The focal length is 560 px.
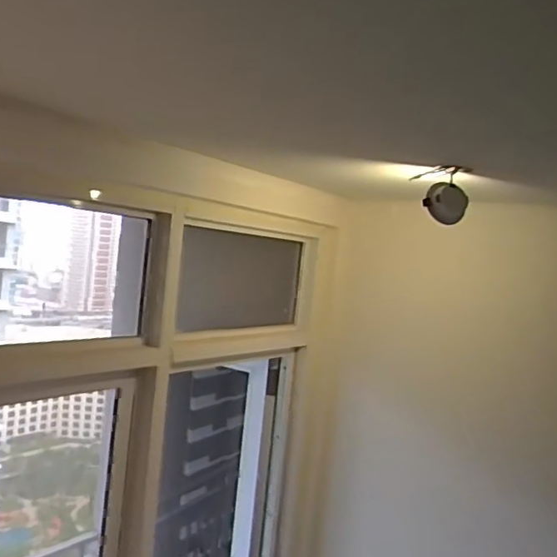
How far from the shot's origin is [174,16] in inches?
80.45

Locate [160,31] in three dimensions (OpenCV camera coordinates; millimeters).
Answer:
(-445, -930, 2100)

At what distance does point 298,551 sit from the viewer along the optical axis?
6.751 ft

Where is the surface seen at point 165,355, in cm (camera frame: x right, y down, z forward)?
(-29.6, 20.2, 146.9)

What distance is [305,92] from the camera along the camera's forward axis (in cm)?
192.8

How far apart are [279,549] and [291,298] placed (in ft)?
3.02

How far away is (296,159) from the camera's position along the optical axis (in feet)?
6.77

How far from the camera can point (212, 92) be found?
2.15 m

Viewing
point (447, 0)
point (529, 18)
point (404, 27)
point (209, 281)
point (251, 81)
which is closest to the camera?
point (529, 18)

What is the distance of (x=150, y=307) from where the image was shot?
147.3 centimetres

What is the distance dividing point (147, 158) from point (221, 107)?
1.149 ft

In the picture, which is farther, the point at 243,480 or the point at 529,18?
the point at 243,480

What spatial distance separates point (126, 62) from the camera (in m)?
2.24

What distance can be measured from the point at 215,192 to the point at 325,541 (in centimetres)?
134.1

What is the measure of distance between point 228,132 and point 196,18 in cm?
41.9

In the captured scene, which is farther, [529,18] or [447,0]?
[447,0]

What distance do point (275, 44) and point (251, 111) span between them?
0.26 m

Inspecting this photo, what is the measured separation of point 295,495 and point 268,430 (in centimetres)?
26.1

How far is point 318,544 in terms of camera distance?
2.05 m

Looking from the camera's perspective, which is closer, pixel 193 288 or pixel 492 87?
pixel 492 87

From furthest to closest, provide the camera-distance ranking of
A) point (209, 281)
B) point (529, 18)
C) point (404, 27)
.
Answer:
point (209, 281)
point (404, 27)
point (529, 18)

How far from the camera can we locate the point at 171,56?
2156 mm

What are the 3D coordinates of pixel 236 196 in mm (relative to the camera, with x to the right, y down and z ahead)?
(-161, -309, 2119)
